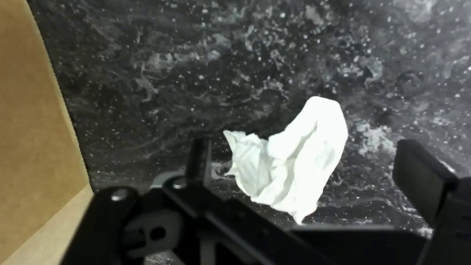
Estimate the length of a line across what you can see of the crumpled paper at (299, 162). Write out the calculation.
Physical span ≈ 5.9 cm
Opposite edges: (237, 186), (345, 145)
Span in pixels = sqrt((345 - 237)^2 + (186 - 145)^2) = 116 px
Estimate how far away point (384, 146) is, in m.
0.183
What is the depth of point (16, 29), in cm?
17.1
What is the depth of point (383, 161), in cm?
18.6
